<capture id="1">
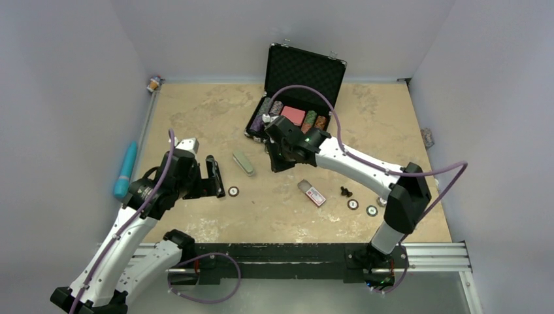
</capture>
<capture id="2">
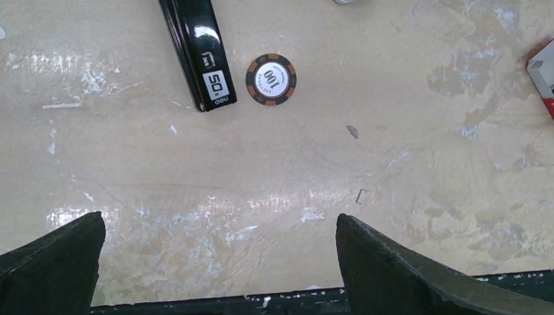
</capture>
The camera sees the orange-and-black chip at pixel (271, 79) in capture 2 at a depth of 0.306 meters.
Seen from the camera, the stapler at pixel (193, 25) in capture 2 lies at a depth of 0.240 meters.
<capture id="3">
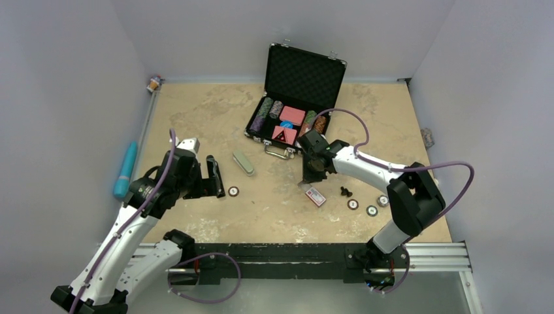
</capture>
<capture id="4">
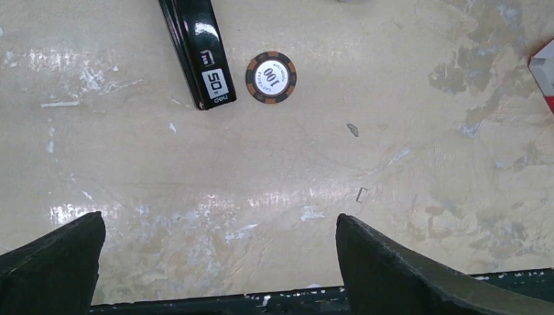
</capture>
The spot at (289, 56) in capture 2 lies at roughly 0.310 meters from the camera.
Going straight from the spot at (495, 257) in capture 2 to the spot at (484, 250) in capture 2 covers 0.016 meters.
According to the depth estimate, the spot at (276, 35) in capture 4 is 0.302 meters from the camera.
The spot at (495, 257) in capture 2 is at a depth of 0.402 meters.
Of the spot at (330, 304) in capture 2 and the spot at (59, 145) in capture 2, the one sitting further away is the spot at (330, 304) in capture 2.
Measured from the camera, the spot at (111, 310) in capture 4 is 0.305 meters away.
